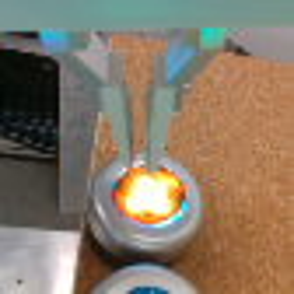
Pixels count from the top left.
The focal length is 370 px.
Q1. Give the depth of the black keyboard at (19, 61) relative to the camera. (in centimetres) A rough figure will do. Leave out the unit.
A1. 160

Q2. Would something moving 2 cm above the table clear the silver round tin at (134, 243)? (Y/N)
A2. N.

